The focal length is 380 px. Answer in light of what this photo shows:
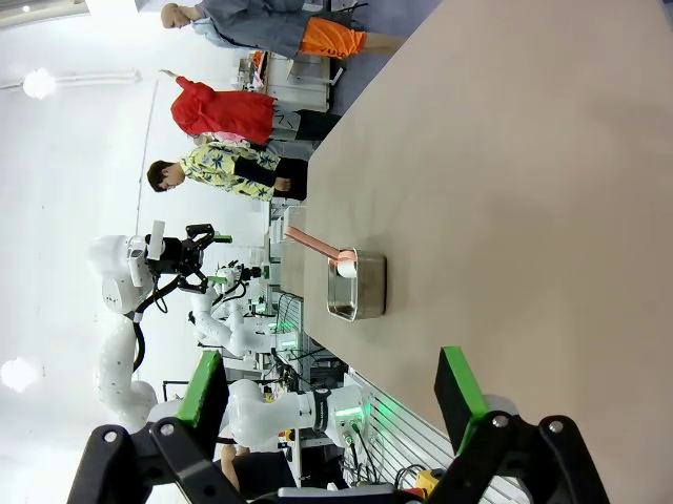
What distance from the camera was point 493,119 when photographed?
14.68 inches

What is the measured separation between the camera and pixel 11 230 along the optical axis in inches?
144.54

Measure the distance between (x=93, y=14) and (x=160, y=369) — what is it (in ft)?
15.093

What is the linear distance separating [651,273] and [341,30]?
222.6 centimetres

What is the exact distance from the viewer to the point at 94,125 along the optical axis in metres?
4.070

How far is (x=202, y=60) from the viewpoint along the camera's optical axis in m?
4.259

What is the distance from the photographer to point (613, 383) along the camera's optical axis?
0.728ft

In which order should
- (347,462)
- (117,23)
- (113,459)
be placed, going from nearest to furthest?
1. (113,459)
2. (347,462)
3. (117,23)

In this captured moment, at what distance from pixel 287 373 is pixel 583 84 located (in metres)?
2.340

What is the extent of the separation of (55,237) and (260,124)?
10.715ft

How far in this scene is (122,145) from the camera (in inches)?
167.91

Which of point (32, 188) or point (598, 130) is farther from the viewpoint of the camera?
point (32, 188)

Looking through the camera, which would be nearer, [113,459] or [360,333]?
[113,459]

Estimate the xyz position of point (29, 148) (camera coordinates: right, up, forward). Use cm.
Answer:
(-407.9, 146.7, 372.0)

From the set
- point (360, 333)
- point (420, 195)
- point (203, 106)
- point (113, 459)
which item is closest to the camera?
point (113, 459)

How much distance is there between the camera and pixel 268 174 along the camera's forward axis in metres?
2.515

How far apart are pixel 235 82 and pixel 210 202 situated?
5.291 ft

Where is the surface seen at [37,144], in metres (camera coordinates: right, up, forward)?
(-3.971, 1.518, 3.760)

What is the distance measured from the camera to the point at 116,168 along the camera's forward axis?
425.8 cm

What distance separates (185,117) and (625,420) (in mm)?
3068

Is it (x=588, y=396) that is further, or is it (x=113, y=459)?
(x=588, y=396)

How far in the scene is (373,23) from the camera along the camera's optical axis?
107.53 inches

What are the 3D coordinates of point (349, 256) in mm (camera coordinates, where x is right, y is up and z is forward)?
(20, 4, 651)
